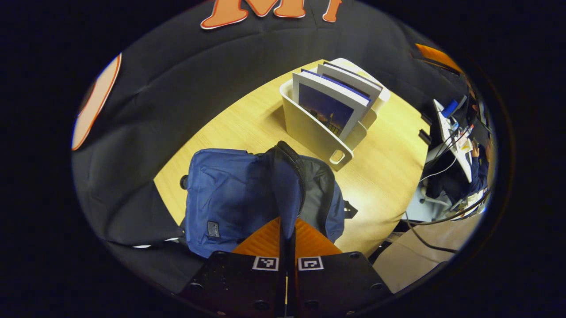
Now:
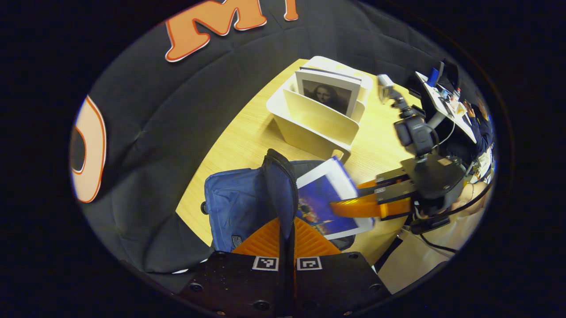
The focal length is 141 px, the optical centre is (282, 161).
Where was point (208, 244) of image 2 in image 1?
[178, 222]
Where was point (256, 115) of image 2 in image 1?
[264, 100]
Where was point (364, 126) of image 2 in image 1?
[370, 135]
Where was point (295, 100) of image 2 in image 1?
hidden
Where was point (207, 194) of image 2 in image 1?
[192, 169]
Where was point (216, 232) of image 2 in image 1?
[191, 213]
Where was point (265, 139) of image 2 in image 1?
[266, 125]
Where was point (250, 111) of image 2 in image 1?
[259, 95]
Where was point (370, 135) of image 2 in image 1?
[373, 147]
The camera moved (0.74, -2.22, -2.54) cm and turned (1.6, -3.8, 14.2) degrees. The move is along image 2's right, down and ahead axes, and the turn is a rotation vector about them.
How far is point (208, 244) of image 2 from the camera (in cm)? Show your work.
In image 1: (178, 222)
Lens distortion: too large to triangulate
Estimated depth ≈ 41.1 cm
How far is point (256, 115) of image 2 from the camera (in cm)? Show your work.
In image 1: (264, 100)
Lens distortion: too large to triangulate
Estimated depth ≈ 56.3 cm
